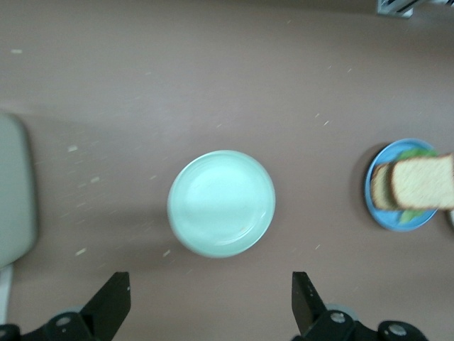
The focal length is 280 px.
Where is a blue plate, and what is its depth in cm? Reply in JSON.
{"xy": [221, 202], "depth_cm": 53.3}
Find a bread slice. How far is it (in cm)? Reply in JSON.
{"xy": [421, 180], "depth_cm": 55.8}
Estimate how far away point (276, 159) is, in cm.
55.4
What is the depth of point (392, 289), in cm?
63.3
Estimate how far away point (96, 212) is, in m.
0.495
